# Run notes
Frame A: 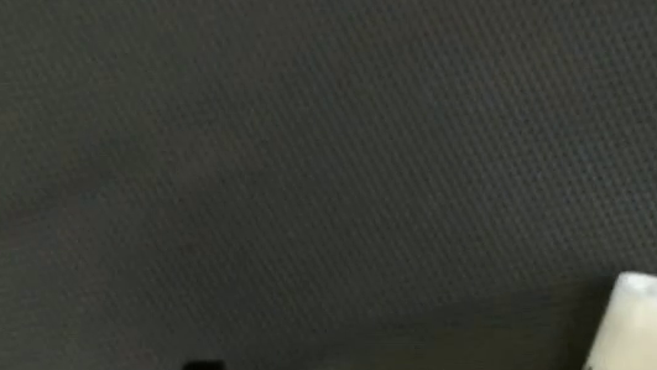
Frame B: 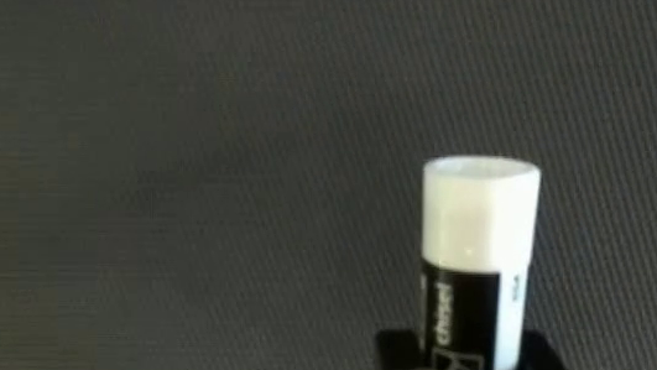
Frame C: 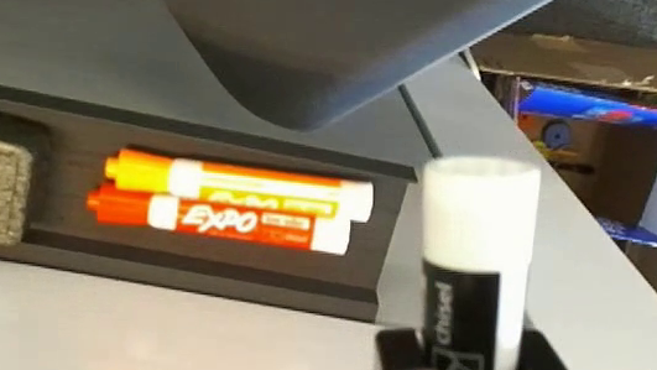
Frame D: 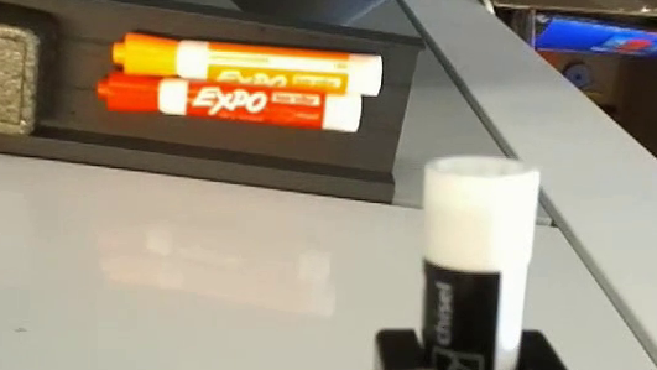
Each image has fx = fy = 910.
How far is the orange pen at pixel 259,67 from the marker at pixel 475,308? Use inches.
Straight line: 11.4 inches.
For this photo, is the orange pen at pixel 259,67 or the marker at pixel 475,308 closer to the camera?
Looks like the marker.
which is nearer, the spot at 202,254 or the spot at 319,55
The spot at 202,254 is closer.
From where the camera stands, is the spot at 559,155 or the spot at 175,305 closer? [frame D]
I'd say the spot at 175,305.
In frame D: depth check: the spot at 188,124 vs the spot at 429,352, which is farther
It would be the spot at 188,124.
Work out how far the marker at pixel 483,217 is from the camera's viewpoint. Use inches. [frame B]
I'd say 5.5 inches.
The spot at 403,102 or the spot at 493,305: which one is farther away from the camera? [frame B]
The spot at 403,102 is deeper.
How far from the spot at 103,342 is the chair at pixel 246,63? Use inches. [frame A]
2.3 inches or so.
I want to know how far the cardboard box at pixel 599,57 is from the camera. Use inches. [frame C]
Maybe 49.2 inches.
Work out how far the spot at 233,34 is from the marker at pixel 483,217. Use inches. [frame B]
My estimate is 2.7 inches.
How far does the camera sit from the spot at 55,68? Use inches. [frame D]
Roughly 16.6 inches from the viewpoint.
